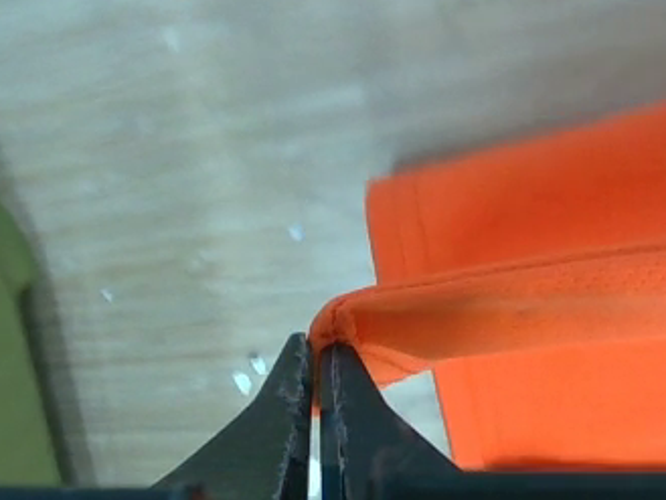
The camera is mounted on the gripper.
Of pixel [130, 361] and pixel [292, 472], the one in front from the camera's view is pixel [292, 472].
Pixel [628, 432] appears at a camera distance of 22.5 centimetres.
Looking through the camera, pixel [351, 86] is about 23.6 centimetres away.
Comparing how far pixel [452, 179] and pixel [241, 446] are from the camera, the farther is pixel [452, 179].
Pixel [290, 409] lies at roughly 10.8 centimetres from the camera.
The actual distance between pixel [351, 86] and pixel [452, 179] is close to 4.2 centimetres.
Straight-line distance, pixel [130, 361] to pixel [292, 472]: 22.3 centimetres.
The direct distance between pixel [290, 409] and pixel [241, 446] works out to 1.5 centimetres.
